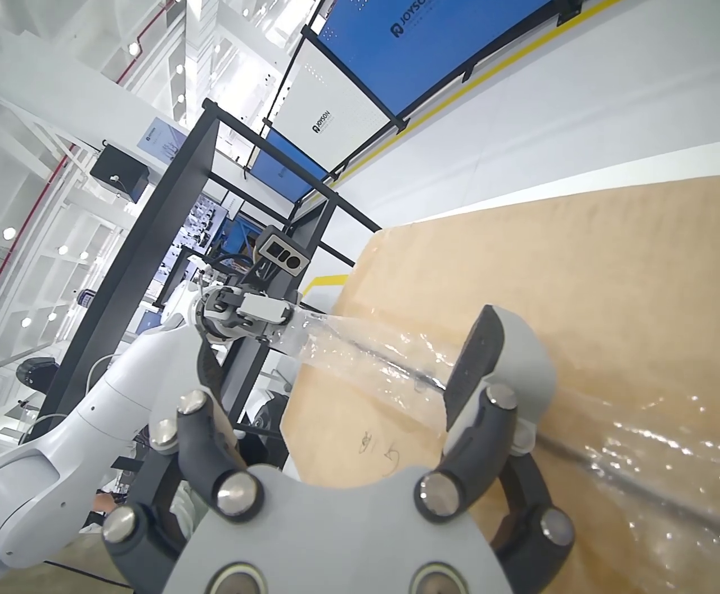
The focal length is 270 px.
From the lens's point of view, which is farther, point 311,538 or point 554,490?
point 554,490

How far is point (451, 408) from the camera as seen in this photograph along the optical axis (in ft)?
0.29

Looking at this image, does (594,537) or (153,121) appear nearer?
(594,537)

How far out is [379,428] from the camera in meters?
0.17

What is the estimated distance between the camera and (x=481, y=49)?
1.67 m

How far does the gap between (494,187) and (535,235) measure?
137.2 centimetres

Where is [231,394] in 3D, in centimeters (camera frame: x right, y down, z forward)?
(-30.0, 22.9, 68.1)

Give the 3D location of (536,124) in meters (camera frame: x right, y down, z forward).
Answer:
(0.898, -0.869, 1.204)

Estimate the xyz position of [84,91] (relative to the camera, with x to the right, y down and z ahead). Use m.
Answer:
(-2.635, -2.132, 2.343)

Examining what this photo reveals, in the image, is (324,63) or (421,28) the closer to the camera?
(421,28)

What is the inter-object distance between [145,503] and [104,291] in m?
0.62

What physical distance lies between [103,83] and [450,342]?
4089mm

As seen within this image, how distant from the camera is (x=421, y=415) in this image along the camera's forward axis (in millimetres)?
153

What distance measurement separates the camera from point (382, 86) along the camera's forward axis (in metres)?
2.16

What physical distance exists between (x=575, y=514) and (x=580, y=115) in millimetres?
1571

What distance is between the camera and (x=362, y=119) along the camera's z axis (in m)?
2.52

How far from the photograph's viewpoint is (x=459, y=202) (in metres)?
1.42

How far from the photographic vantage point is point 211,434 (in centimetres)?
7.2

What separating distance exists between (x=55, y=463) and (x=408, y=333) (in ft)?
1.40

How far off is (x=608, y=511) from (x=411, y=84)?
274.6 cm

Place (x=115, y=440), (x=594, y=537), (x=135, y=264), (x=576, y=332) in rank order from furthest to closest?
(x=135, y=264) > (x=115, y=440) > (x=576, y=332) > (x=594, y=537)

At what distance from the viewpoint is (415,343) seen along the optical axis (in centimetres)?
17.8

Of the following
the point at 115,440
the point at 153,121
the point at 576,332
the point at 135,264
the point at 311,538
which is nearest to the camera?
the point at 311,538
